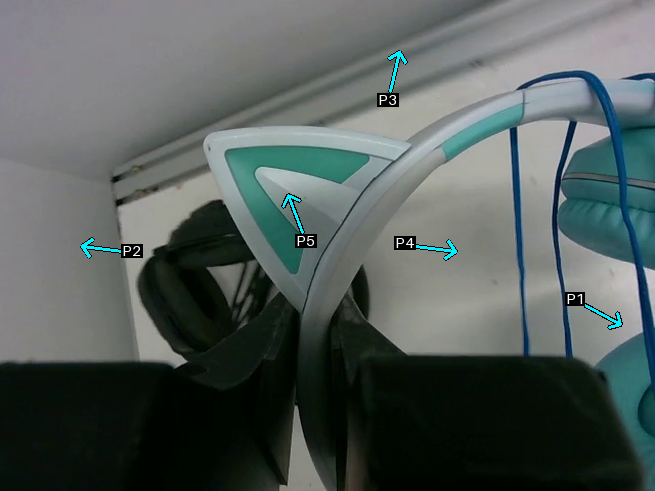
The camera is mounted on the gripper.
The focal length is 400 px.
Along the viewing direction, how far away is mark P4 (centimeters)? ~31.3cm
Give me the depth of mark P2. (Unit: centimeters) ~50.0cm
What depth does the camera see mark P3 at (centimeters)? ~35.5cm
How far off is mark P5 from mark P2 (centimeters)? ~49.5cm
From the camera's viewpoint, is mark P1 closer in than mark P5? No
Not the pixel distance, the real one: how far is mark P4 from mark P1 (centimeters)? ~12.0cm
